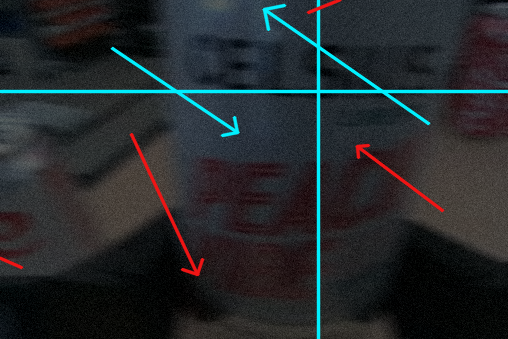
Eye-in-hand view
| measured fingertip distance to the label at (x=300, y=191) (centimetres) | 5.3 |
